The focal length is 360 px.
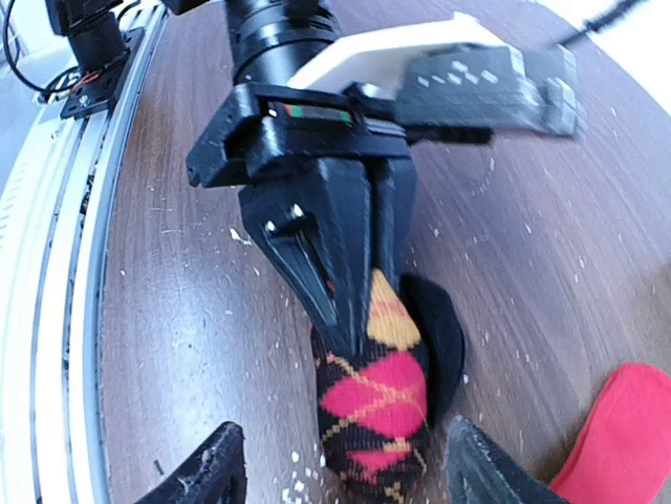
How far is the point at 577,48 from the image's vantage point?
423 mm

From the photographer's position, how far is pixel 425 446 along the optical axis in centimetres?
12.2

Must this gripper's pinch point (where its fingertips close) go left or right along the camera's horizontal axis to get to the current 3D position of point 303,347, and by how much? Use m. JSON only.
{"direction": "left", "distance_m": 0.021}

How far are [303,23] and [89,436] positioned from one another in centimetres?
23.9

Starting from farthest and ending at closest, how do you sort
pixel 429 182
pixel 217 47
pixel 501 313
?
pixel 217 47
pixel 429 182
pixel 501 313

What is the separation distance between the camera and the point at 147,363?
17.0 centimetres

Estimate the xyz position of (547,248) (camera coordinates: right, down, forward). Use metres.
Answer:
(0.142, -0.001, 0.216)

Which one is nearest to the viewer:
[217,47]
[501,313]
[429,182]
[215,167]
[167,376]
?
[215,167]

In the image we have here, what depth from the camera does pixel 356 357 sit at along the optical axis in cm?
13.3

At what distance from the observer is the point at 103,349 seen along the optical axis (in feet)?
0.56

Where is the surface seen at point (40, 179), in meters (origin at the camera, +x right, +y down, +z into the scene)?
(-0.273, -0.064, 0.240)

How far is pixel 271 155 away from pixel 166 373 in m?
0.13

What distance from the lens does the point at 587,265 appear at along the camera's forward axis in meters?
0.21

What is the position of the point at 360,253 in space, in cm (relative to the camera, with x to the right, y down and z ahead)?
(0.7, 0.2, 13.2)

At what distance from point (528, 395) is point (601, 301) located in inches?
3.58

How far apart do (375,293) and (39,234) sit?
0.26 meters

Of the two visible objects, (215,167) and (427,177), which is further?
(427,177)

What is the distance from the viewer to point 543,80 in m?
0.07

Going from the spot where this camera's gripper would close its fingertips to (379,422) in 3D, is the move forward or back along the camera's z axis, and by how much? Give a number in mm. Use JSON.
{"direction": "forward", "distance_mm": 27}

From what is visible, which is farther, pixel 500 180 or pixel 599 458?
pixel 500 180

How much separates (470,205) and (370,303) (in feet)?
0.44

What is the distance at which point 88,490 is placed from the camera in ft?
0.42

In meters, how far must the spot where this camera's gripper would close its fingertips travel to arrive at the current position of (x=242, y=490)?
0.04

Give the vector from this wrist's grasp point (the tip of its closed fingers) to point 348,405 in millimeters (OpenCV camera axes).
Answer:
(2, 4, 34)

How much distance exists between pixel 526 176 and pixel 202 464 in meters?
0.28

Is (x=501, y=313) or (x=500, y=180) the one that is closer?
(x=501, y=313)

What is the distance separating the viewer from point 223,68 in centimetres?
32.3
